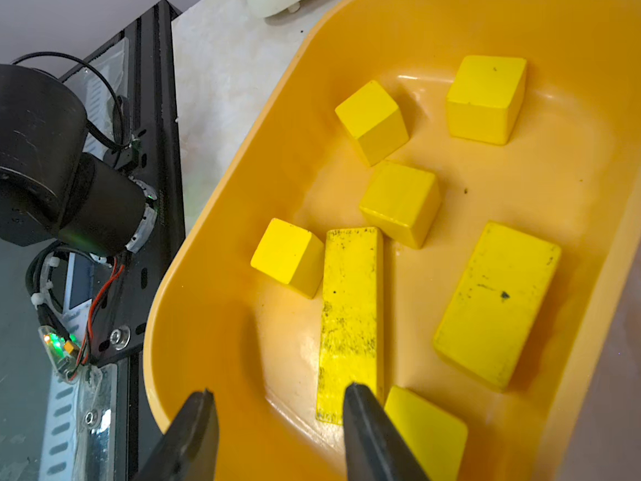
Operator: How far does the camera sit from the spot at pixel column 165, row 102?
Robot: 354 mm, roughly.
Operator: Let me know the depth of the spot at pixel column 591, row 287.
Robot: Maybe 126 mm.
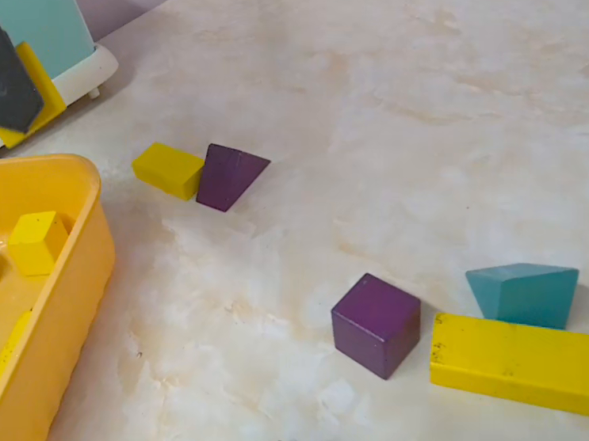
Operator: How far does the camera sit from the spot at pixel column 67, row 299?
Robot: 269 mm, roughly.
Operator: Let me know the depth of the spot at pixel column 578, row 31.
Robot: Maybe 465 mm.
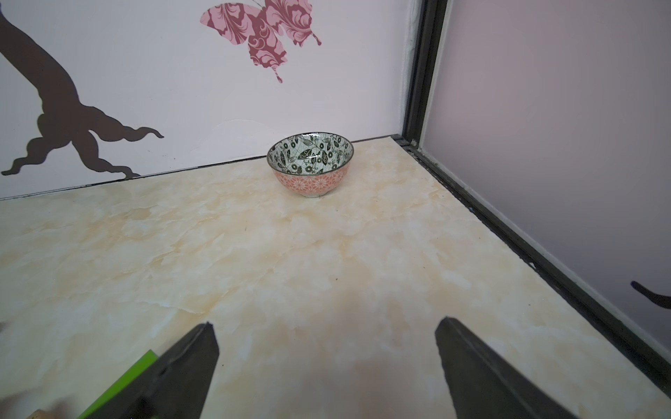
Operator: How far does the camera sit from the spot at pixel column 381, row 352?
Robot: 186 mm, roughly.
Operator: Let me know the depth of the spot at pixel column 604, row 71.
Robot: Maybe 223 mm.
